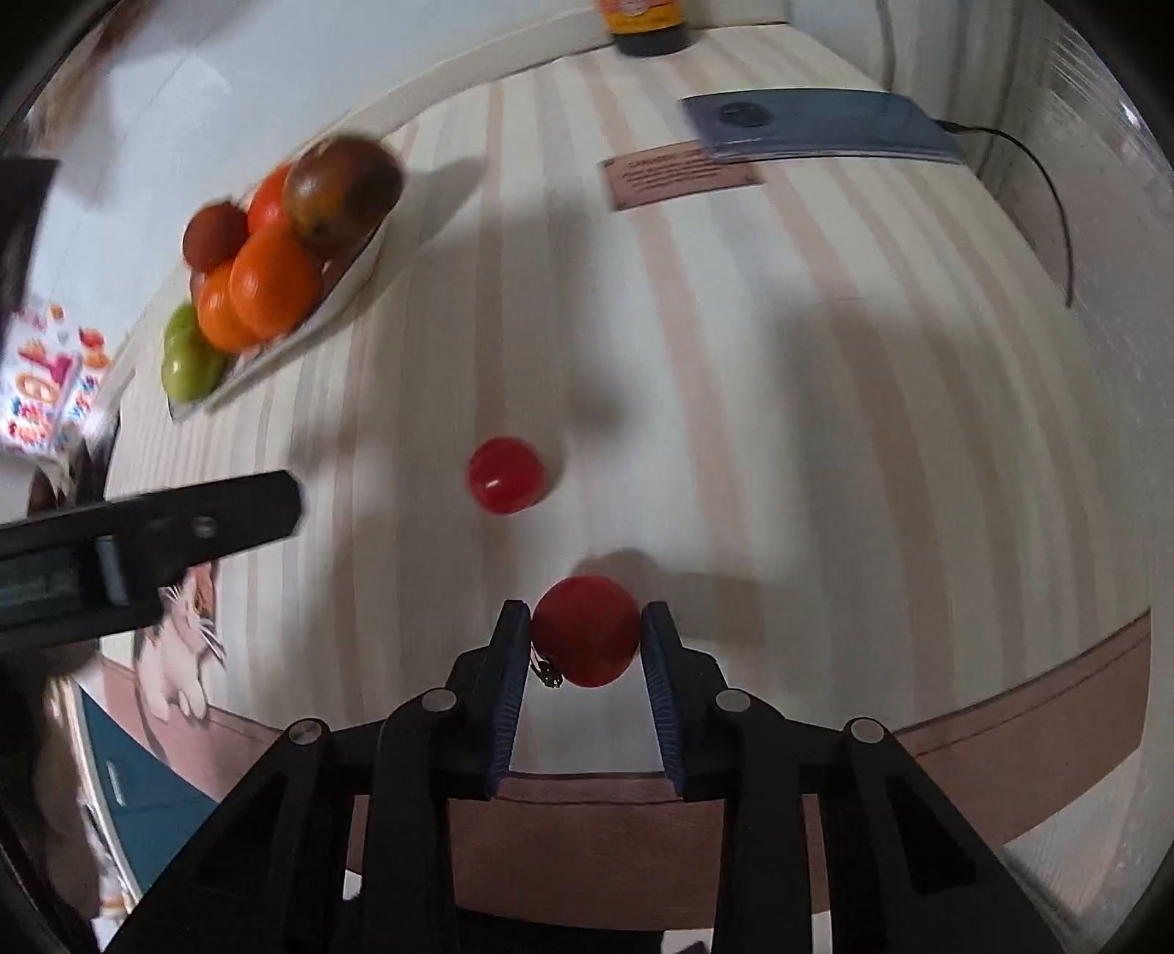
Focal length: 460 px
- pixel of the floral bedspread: no floral bedspread in view
- tray position in the image: (344,295)
